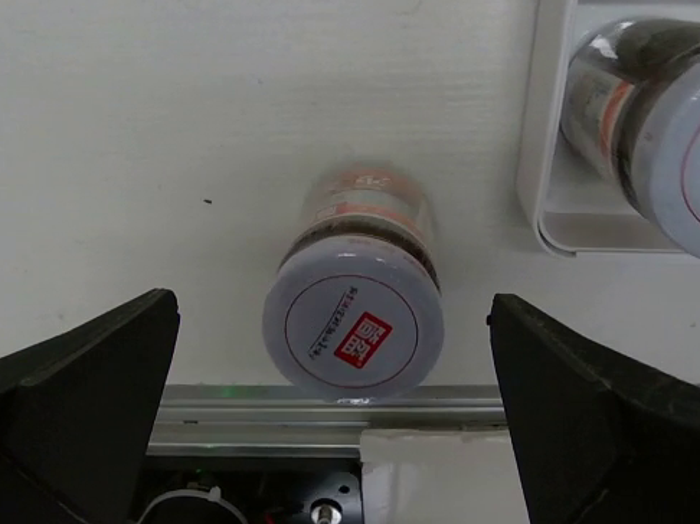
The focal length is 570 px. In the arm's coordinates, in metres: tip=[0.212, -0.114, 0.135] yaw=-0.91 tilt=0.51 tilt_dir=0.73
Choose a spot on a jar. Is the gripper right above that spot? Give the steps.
Jar: at (353, 323)
Spot straight below the gripper: (337, 261)
Gap right in the picture ≈ 0.005 m
Gap up in the picture ≈ -0.021 m
Picture right, in the arm's axes = (cos(yaw), sin(yaw)) = (cos(-0.91), sin(-0.91)) = (0.614, -0.790)
Picture up, in the arm's axes = (-sin(yaw), cos(yaw)) = (0.790, 0.614)
Move = gap right × picture right + gap up × picture up = 0.005 × (0.614, -0.790) + (-0.021) × (0.790, 0.614) = (-0.014, -0.017) m
New position = tip + move = (0.212, -0.114) + (-0.014, -0.017) = (0.198, -0.131) m
Length of the move = √((-0.014)² + (-0.017)²) = 0.022 m
Lined up (within 0.02 m)? 0.022 ≥ 0.02, so no
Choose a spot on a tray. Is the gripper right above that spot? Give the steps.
Tray: at (545, 64)
Spot straight below the gripper: (337, 261)
Gap right in the picture ≈ 0.076 m
Gap up in the picture ≈ 0.055 m
Picture right, in the arm's axes = (cos(yaw), sin(yaw)) = (cos(-0.91), sin(-0.91)) = (0.614, -0.790)
Picture up, in the arm's axes = (-sin(yaw), cos(yaw)) = (0.790, 0.614)
Move = gap right × picture right + gap up × picture up = 0.076 × (0.614, -0.790) + 0.055 × (0.790, 0.614) = (0.090, -0.026) m
New position = tip + move = (0.212, -0.114) + (0.090, -0.026) = (0.302, -0.140) m
Length of the move = √(0.090² + (-0.026)²) = 0.094 m
Lined up (within 0.02 m)? 0.094 ≥ 0.02, so no
